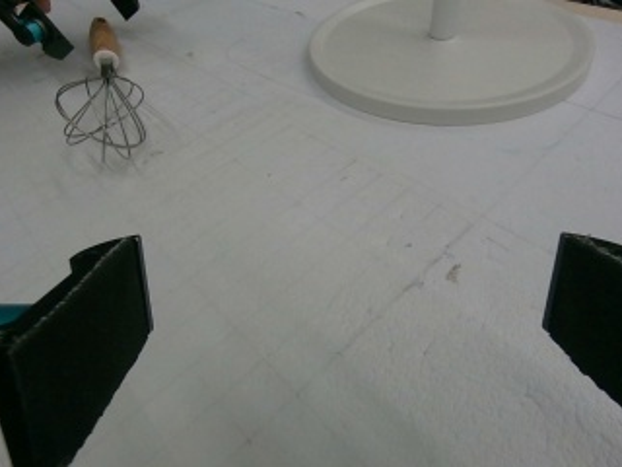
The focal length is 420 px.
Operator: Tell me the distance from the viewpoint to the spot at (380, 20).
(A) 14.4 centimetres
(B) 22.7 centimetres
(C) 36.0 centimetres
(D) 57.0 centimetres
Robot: C
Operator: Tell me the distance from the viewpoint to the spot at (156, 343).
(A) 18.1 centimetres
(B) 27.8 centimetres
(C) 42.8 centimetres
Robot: A
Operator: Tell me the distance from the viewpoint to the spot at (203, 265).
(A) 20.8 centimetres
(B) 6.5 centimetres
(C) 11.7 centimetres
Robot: A
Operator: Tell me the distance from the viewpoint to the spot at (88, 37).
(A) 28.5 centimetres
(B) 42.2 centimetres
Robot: B
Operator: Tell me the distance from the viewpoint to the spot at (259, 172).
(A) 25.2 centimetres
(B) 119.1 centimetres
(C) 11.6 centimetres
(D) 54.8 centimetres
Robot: A
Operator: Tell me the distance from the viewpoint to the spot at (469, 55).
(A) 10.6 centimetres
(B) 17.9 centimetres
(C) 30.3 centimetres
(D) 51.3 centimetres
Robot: C
